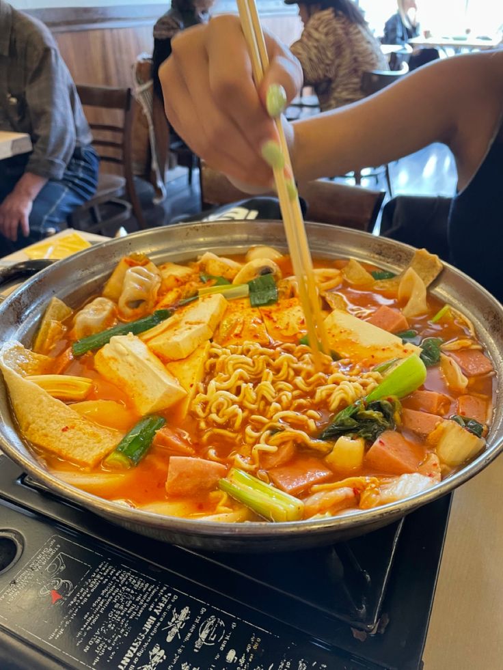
Question: What's the span of the scallion piece near [119, 330] along its longest direction?
Answer: 7.1 centimeters

Question: how long the tofu slice near [363, 340] is?
Answer: 6.2 centimeters

Question: What's the distance to the tofu slice near [363, 340] from the camera position?
Answer: 39.7 centimeters

Question: Which lies at a shorter distance from the camera: the dumpling near [139, 291] or the sliced ham near [299, 475]?
Answer: the sliced ham

